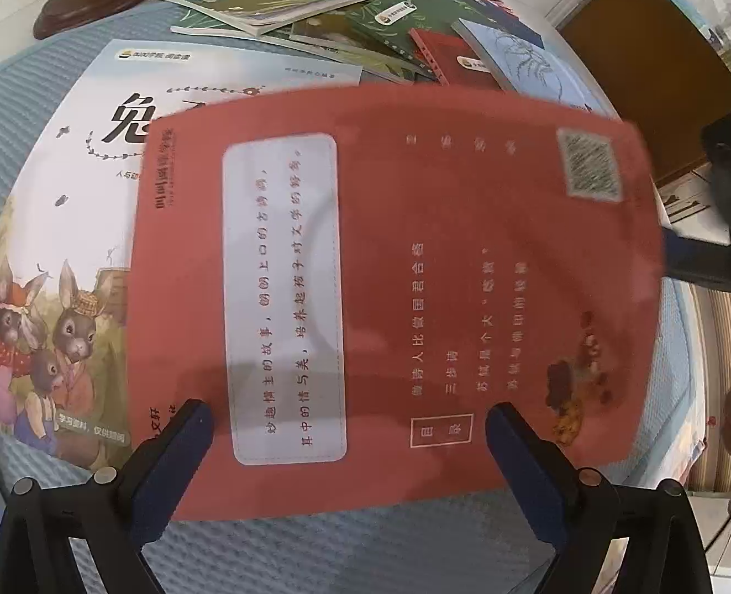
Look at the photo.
> What is the true 3D distance from the surface at (319, 186) to the surface at (594, 151)? (Unit: centimetres) Reply in plain English.
About 12.8 cm, straight-line.
> So which is further, the surface at (178, 431) or the surface at (444, 588)? Reply in plain English.
The surface at (444, 588) is deeper.
> Distance, the surface at (204, 579) to the surface at (178, 431)? (Unit: centimetres) Reply in plain English.
approx 7.6 cm
